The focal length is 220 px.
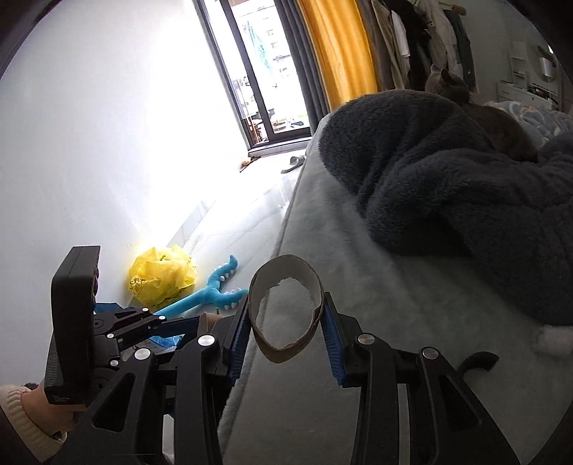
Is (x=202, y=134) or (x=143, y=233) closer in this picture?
(x=143, y=233)

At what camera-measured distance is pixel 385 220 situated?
0.686 ft

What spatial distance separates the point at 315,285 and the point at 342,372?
63 millimetres

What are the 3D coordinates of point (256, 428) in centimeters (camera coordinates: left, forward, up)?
(2.5, 13.1, -15.4)

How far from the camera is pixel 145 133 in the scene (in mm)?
951

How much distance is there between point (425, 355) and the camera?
0.060 m

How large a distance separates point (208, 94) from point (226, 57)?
58.6 centimetres

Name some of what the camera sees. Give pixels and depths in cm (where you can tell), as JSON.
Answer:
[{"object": "dark fleece blanket", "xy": [447, 186], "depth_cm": 14.4}, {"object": "pale floor", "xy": [232, 229], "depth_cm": 122.2}, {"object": "grey cat", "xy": [476, 107]}, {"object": "crumpled yellow plastic bag", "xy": [162, 275], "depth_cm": 85.2}, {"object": "blue plush toy", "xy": [211, 289], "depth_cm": 83.7}]

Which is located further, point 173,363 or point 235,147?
point 235,147

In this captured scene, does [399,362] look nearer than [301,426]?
Yes

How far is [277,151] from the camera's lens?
2.028m

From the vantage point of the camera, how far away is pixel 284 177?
1547 millimetres

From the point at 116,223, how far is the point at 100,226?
0.306ft

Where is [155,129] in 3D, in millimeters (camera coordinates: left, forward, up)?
(776, 1016, 665)

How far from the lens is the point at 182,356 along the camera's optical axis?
62 millimetres

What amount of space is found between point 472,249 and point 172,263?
1006mm

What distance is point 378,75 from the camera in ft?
3.953

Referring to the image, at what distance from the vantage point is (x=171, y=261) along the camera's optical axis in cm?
88.9
